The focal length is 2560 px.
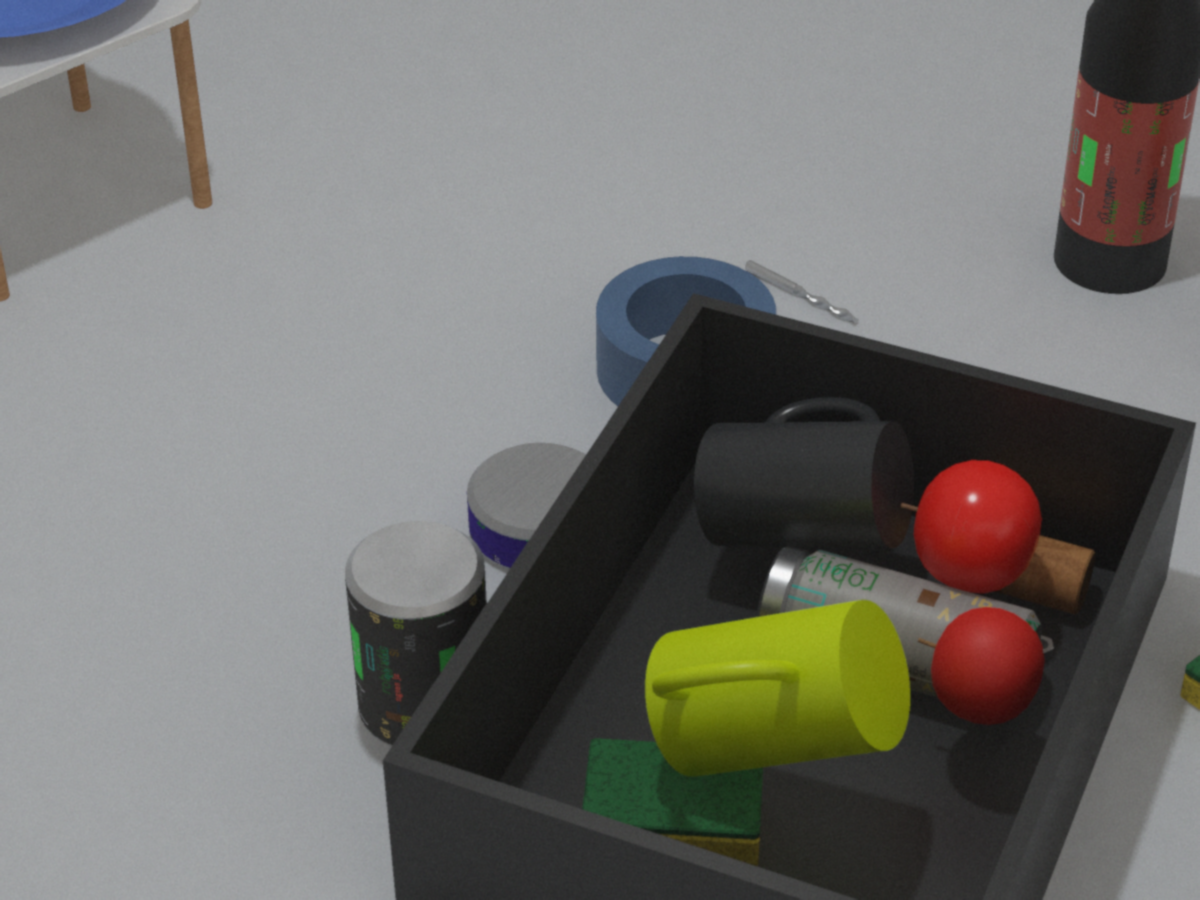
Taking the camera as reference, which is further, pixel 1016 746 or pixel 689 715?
pixel 1016 746

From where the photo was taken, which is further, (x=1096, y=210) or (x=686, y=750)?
(x=1096, y=210)

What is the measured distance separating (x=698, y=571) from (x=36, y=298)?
51.0cm

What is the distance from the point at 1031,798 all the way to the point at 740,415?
0.40 m

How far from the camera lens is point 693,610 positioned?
1.48 m

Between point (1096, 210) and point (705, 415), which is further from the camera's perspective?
point (1096, 210)

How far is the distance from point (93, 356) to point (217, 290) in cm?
10.0

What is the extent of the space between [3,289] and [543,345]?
0.36 m

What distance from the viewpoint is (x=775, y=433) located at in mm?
1434

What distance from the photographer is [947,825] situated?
1.35 metres

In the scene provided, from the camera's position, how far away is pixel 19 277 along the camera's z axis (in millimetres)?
1723

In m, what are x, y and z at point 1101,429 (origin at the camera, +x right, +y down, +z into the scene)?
(0.281, -0.011, 1.434)

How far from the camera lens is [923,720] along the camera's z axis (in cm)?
140.9

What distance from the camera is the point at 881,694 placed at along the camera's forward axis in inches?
50.03

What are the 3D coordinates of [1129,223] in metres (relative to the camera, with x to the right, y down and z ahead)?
(0.344, -0.147, 1.662)

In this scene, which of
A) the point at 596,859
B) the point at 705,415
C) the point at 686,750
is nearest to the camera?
the point at 596,859

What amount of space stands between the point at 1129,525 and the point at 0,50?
0.76 metres

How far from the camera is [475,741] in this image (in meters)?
1.32

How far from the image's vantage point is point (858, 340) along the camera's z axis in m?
1.47

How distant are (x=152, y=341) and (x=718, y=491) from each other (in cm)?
44.0

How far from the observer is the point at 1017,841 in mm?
1192

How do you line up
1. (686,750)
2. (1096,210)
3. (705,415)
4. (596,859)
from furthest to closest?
(1096,210) > (705,415) > (686,750) > (596,859)

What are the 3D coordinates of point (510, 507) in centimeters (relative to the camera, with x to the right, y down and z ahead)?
(-5.2, 3.4, 149.4)
